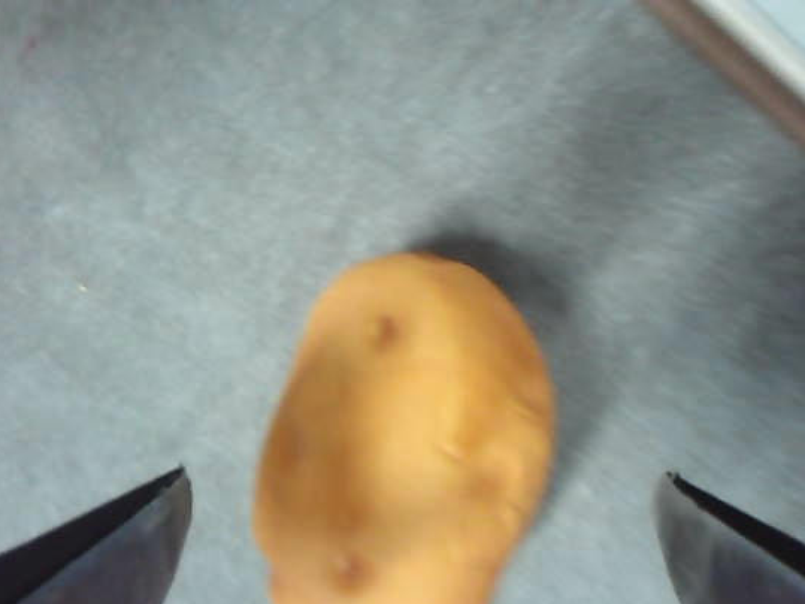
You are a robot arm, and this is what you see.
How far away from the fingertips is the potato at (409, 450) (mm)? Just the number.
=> 9
